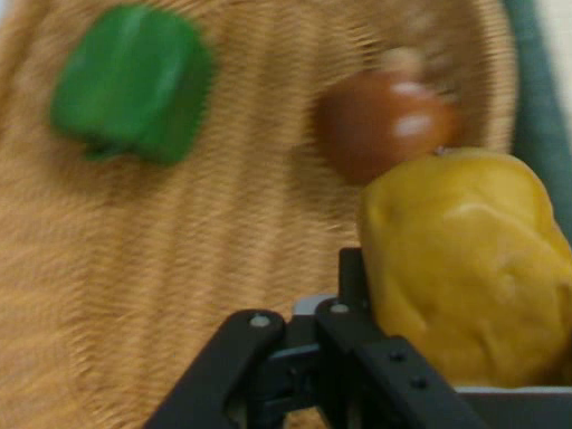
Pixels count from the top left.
Getting the yellow potato-like vegetable to the green pepper means moving it which way on screen, right or left? Answer in JSON.
Answer: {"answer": "left"}
The gripper's maximum opening is 6 cm. Is the green pepper narrow enough to go between the fingers? Answer in JSON.
Answer: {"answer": false}
Is the yellow potato-like vegetable a place that the green pepper reaches by moving closer to the camera or farther from the camera? Answer in JSON.
Answer: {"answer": "closer"}
